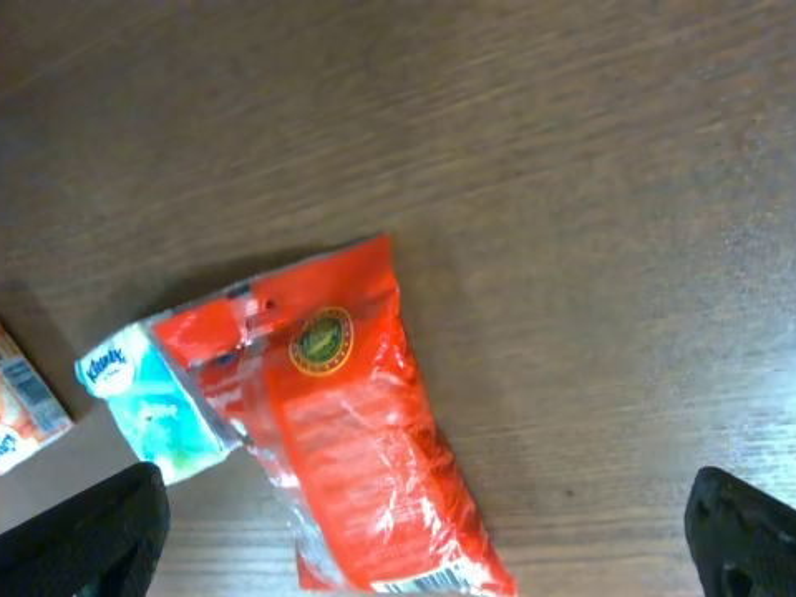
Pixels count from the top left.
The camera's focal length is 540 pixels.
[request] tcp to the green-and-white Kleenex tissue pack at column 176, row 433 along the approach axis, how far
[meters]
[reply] 0.121 m
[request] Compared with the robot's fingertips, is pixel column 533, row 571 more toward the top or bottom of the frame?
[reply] Bottom
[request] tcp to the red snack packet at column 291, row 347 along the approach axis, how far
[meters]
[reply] 0.116 m
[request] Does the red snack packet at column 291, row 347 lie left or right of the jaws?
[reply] Left
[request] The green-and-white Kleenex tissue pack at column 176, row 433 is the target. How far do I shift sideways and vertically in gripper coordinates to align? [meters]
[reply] 0.112 m to the left, 0.085 m down
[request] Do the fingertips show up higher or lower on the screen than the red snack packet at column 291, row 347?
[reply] Lower
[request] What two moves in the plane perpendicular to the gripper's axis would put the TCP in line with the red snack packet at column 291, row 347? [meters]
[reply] 0.054 m to the left, 0.037 m down
